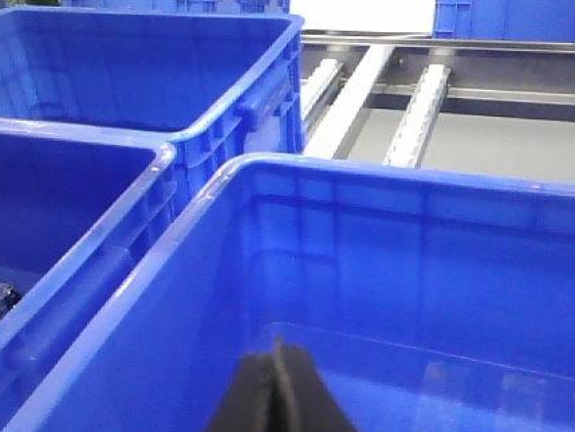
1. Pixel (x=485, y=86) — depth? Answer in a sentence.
From where the picture was taken, pixel (x=485, y=86) is about 1.081m away.
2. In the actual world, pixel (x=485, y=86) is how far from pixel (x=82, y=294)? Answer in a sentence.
From pixel (x=485, y=86) to pixel (x=82, y=294) it is 0.852m.
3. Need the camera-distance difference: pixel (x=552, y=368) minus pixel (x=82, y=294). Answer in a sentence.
The range offset of pixel (x=552, y=368) beyond pixel (x=82, y=294) is 0.098m.
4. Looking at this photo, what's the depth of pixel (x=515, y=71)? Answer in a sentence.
Pixel (x=515, y=71) appears at a camera distance of 1.055m.
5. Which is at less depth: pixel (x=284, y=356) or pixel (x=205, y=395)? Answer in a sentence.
Of pixel (x=205, y=395) and pixel (x=284, y=356), the one nearer the lens is pixel (x=284, y=356).
